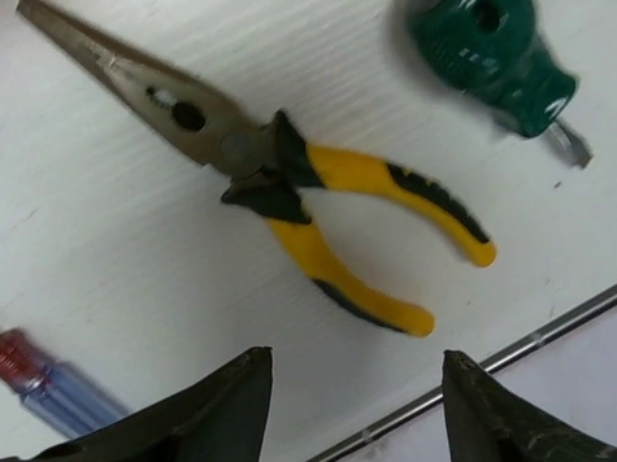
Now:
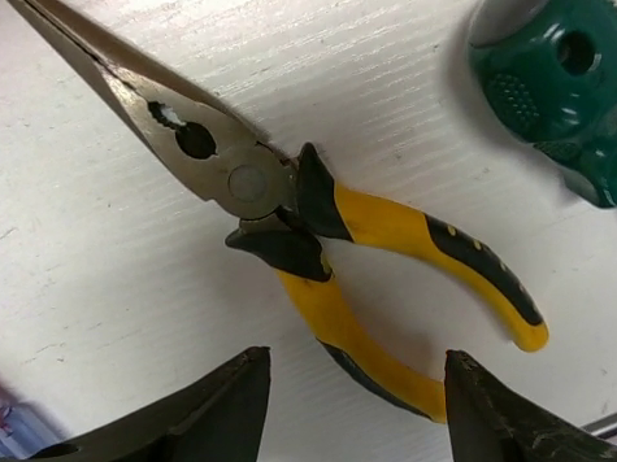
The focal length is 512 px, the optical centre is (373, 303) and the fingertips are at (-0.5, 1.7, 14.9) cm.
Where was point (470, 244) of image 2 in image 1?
[422, 182]
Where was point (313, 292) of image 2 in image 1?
[299, 235]
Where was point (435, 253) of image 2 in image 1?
[396, 192]
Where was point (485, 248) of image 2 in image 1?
[434, 185]
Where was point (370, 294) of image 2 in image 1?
[346, 231]
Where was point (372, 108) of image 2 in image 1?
[329, 73]
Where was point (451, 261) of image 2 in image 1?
[409, 197]
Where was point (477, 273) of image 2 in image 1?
[431, 204]
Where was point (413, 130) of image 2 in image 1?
[366, 89]
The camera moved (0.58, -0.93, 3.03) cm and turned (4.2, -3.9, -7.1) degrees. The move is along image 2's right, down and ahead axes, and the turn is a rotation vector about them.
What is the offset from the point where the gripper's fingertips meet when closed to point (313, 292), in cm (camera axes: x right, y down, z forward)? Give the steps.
Same point in image 1: (299, 235)
Lens distortion: small
With the camera's turn undone = (299, 235) rotated by (-4.2, 3.9, 7.1) degrees = (341, 267)
Shift in x = 341 - 313 = 28 px
Pixels from centre = 341 - 373 = -32 px
Depth = (focal length * move right - pixels from centre * move ahead) / shift = (512 * 0.58 - (-32) * 3.03) / 28 = (296.96 - (-96.96)) / 28 = 393.92 / 28 = 14.1 cm
Right of the camera = (x - centre x) * depth / focal length = (313 - 373) * 14.1 / 512 = -1.7 cm
Down from the camera = (y - centre y) * depth / focal length = (292 - 303) * 14.1 / 512 = -0.3 cm
From the fingertips = (right, down, depth) - fingertips = (-1.7, -0.3, 14.1) - (-0.5, 1.7, 14.9) = (-1.2, -2.0, -0.8) cm
Between the fingers? no
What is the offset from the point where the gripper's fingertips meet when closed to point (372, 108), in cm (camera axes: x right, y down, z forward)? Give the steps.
Same point in image 1: (329, 73)
Lens distortion: small
With the camera's turn undone = (329, 73) rotated by (-4.2, 3.9, 7.1) degrees = (390, 116)
Shift in x = 390 - 372 = 18 px
Pixels from centre = 390 - 373 = 17 px
Depth = (focal length * move right - pixels from centre * move ahead) / shift = (512 * 0.58 - 17 * 3.03) / 18 = (296.96 - 51.51) / 18 = 245.45 / 18 = 13.6 cm
Right of the camera = (x - centre x) * depth / focal length = (372 - 373) * 13.6 / 512 = 0.0 cm
Down from the camera = (y - centre y) * depth / focal length = (108 - 303) * 13.6 / 512 = -5.2 cm
From the fingertips = (right, down, depth) - fingertips = (0.0, -5.2, 13.6) - (-0.5, 1.7, 14.9) = (0.5, -6.9, -1.3) cm
Between the fingers? no
